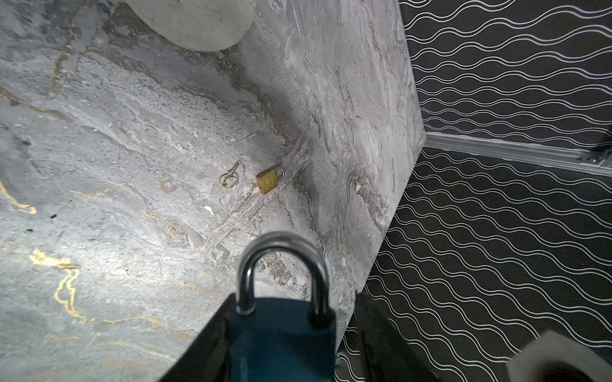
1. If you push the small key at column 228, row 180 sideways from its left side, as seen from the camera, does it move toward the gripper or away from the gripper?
Toward the gripper
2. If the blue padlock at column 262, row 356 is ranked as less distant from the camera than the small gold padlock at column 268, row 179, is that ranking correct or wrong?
Correct
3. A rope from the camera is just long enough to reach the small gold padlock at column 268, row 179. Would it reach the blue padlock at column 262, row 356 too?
Yes
